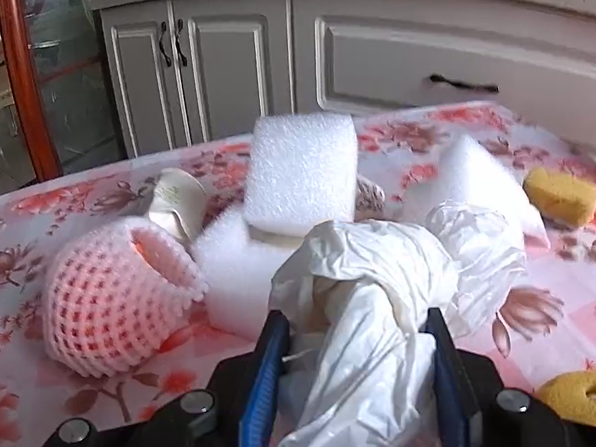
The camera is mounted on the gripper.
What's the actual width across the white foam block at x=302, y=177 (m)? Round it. Roughly 0.07 m.
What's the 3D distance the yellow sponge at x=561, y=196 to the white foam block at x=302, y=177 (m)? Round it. Roughly 0.22 m.
